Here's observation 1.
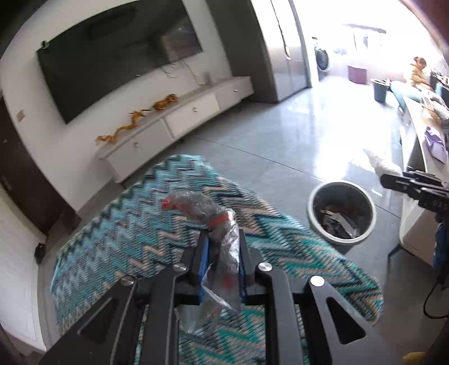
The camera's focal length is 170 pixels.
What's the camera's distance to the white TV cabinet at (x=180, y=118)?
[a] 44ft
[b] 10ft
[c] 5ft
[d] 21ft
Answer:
[c] 5ft
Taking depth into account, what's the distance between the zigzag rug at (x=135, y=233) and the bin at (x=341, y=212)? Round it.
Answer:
2ft
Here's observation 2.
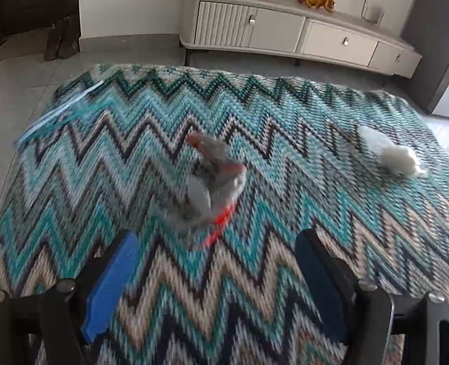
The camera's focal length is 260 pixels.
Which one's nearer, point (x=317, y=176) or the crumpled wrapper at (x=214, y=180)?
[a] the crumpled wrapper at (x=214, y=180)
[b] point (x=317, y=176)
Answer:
[a] the crumpled wrapper at (x=214, y=180)
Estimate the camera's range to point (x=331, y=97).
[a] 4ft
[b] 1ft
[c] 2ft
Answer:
[b] 1ft
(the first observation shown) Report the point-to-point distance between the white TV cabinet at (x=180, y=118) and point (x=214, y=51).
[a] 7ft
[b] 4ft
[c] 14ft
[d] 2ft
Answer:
[b] 4ft
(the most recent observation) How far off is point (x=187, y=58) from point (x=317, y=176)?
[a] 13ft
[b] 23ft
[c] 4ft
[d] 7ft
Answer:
[c] 4ft
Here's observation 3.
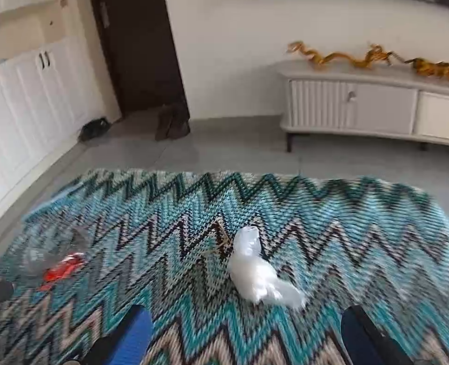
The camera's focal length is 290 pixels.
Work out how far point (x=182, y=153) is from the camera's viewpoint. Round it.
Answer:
5ft
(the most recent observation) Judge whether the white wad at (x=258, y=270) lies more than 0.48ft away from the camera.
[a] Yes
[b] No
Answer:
[a] Yes
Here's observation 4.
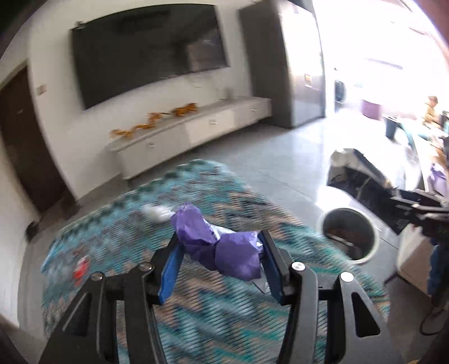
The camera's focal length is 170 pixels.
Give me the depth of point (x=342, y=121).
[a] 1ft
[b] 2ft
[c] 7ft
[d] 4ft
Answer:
[c] 7ft
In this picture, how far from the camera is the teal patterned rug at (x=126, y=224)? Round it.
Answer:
1ft
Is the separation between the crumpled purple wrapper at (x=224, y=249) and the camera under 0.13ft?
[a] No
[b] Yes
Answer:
[a] No
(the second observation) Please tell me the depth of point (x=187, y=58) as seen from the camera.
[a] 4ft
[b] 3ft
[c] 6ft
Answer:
[a] 4ft
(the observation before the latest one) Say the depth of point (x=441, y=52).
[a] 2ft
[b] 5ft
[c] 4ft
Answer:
[c] 4ft
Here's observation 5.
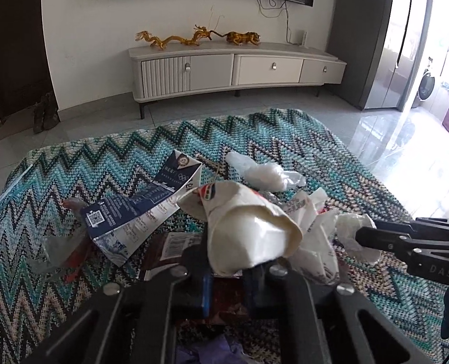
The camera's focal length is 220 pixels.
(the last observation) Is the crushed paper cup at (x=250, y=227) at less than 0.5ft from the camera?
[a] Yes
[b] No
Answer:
[a] Yes
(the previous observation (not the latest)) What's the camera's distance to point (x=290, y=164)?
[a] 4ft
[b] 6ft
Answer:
[a] 4ft
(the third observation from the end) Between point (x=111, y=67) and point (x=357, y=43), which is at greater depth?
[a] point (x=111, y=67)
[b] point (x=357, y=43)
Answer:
[a] point (x=111, y=67)
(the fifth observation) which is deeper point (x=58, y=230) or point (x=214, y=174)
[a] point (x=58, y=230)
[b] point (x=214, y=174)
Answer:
[b] point (x=214, y=174)
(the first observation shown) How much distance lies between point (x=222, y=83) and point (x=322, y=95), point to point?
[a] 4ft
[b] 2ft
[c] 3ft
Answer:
[a] 4ft
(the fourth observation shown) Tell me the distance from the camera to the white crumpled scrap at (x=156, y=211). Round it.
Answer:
1ft
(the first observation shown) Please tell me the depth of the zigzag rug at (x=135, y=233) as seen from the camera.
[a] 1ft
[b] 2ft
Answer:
[a] 1ft
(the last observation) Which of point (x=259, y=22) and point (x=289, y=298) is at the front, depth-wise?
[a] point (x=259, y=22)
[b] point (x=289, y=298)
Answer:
[b] point (x=289, y=298)
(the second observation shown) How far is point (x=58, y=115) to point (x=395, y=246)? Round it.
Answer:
1ft
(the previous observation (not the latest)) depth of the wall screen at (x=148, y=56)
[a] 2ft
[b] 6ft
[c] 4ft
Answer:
[c] 4ft
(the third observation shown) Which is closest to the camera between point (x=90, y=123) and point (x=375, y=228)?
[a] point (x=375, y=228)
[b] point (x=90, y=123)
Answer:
[a] point (x=375, y=228)
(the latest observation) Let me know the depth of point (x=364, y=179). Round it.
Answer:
1ft
